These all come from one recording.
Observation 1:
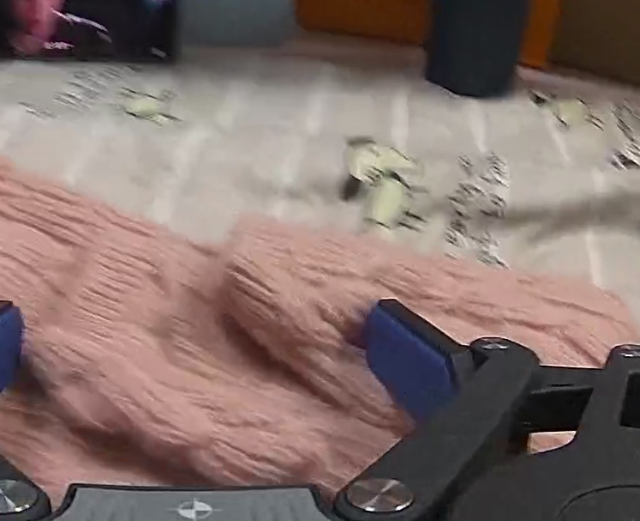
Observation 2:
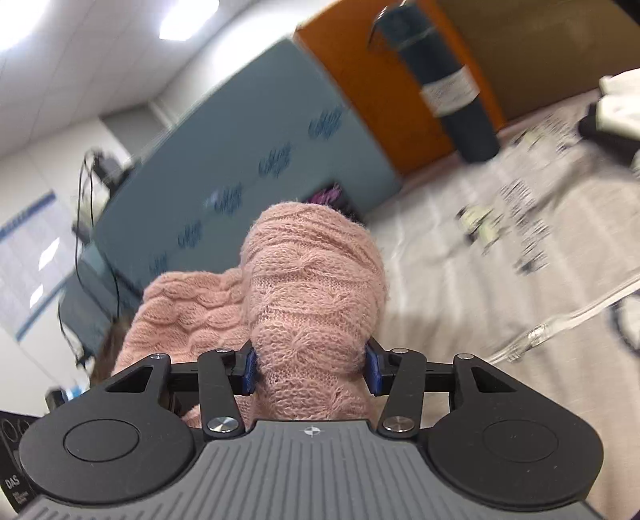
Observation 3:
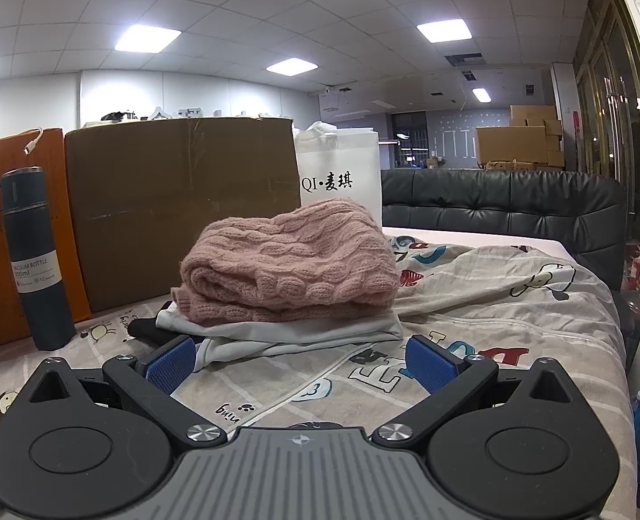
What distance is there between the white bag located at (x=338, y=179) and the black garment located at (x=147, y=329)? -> 0.547m
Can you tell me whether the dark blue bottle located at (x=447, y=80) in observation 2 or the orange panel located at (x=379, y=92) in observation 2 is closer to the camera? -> the dark blue bottle
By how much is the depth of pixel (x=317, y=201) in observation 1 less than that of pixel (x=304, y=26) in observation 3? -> 2.674m
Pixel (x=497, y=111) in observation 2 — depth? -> 0.330m
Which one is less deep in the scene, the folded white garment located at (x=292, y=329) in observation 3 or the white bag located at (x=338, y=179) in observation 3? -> the folded white garment
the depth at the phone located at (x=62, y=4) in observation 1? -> 0.361m
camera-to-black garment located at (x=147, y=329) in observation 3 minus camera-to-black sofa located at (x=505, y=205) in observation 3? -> -1.128m
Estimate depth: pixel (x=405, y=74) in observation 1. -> 0.404m
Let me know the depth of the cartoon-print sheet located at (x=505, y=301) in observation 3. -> 0.312m
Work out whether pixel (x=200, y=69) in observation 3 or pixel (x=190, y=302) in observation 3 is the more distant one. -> pixel (x=200, y=69) in observation 3
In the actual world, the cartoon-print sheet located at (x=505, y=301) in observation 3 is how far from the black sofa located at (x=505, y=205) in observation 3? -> 1.332m
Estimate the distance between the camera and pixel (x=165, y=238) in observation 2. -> 0.435m
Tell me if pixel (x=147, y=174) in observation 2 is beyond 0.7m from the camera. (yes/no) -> no
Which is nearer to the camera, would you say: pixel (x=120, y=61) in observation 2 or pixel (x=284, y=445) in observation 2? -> pixel (x=284, y=445) in observation 2
